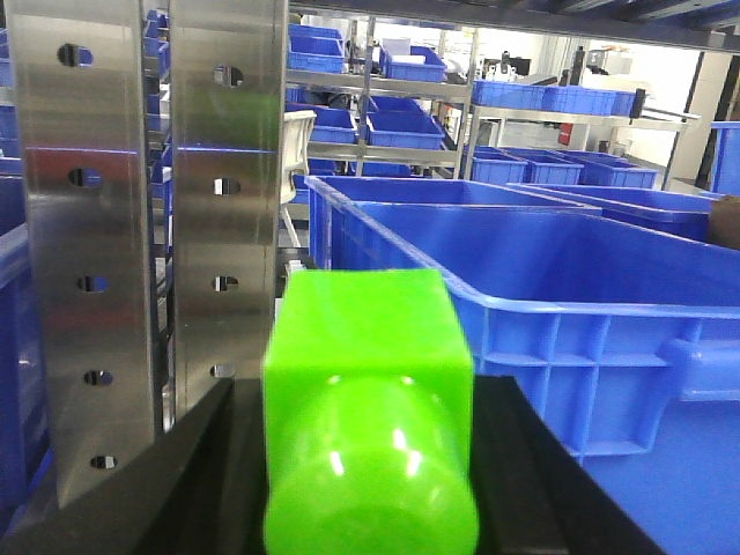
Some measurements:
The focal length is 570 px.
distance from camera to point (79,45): 213 millimetres.
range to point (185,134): 243 millimetres.
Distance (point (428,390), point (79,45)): 195 millimetres.
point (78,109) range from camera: 230 millimetres.
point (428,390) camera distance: 88 millimetres.
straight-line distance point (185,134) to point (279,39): 56 millimetres.
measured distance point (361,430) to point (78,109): 206 millimetres.
